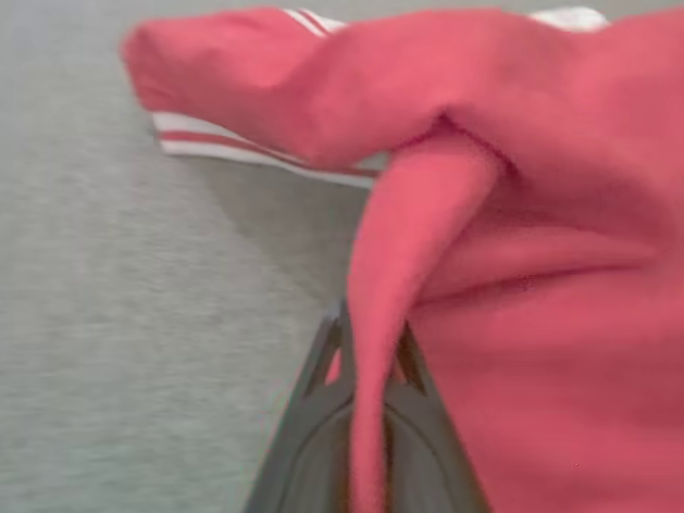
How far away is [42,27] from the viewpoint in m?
0.231

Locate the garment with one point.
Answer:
(418, 216)

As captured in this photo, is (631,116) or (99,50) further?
(99,50)

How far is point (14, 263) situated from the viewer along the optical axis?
0.150 meters

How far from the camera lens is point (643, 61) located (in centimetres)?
15.5

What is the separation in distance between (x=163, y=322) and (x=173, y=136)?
70mm

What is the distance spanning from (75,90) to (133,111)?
0.088 feet

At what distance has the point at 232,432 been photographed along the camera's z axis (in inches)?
4.95

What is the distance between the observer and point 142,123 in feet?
0.622

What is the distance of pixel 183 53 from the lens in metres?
0.156

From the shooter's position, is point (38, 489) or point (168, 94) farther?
point (168, 94)

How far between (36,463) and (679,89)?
19.6 centimetres

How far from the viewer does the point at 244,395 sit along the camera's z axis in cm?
13.1

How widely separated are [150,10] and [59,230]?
0.137m

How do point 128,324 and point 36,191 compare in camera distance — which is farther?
point 36,191

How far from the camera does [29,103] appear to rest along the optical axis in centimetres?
19.4

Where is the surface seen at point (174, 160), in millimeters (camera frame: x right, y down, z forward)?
(-55, -32, 178)

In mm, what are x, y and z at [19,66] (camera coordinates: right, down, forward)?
(-125, -74, 209)
